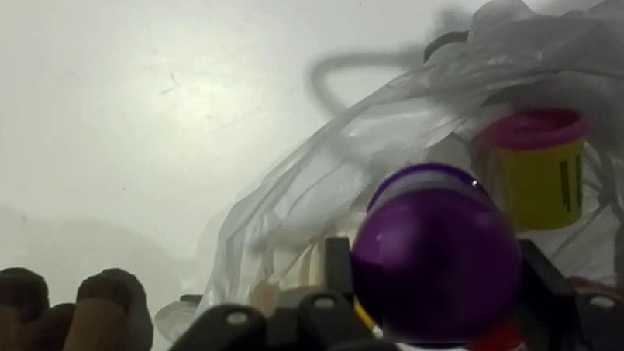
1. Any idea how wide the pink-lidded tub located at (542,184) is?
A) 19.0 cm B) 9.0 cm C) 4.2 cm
C) 4.2 cm
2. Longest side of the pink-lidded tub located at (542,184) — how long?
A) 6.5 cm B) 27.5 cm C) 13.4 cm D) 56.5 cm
A) 6.5 cm
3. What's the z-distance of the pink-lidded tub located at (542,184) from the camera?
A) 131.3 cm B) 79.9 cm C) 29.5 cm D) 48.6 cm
C) 29.5 cm
